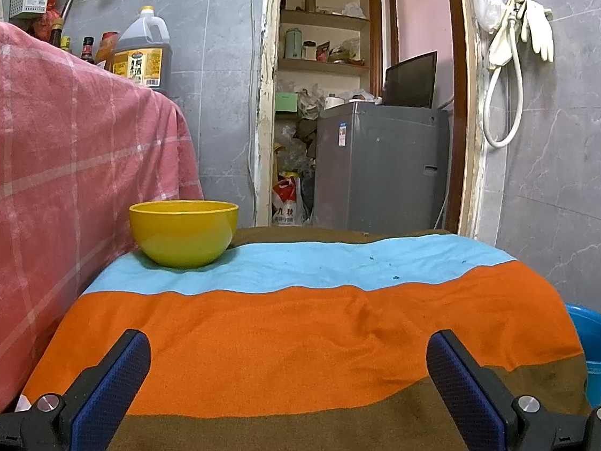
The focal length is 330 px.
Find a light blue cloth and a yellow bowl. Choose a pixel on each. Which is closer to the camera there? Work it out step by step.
Light blue cloth: at (267, 267), depth ≈ 37.8 cm
Yellow bowl: at (177, 233), depth ≈ 33.9 cm
Compare the depths: 33.9 < 37.8
Closer: yellow bowl
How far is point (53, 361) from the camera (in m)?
0.184
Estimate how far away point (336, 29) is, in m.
1.983
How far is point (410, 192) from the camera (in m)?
1.346
